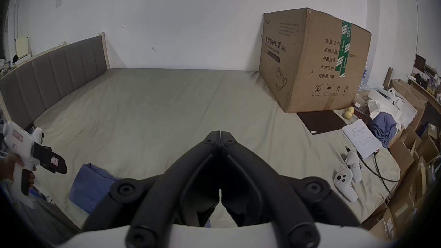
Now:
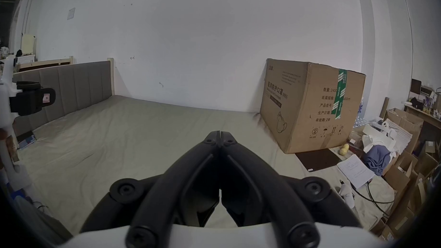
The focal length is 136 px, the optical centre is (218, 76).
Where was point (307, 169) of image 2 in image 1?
[310, 131]
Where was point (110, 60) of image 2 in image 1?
[101, 34]
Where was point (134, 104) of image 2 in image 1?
[128, 73]
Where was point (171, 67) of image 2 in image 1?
[161, 30]
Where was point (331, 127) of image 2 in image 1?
[335, 85]
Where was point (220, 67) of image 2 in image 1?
[213, 25]
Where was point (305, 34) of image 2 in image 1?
out of view
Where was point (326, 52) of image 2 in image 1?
[327, 9]
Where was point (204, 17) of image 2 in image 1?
out of view
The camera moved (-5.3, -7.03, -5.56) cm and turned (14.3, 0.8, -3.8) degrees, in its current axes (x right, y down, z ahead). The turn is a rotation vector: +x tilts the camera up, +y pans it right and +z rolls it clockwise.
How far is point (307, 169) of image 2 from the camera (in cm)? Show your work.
Match in image 1: (310, 131)
Lens distortion: too large to triangulate
Depth ~ 45.7 cm
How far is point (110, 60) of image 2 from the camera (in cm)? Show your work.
Match in image 1: (101, 34)
Lens distortion: too large to triangulate
Depth ~ 111.4 cm
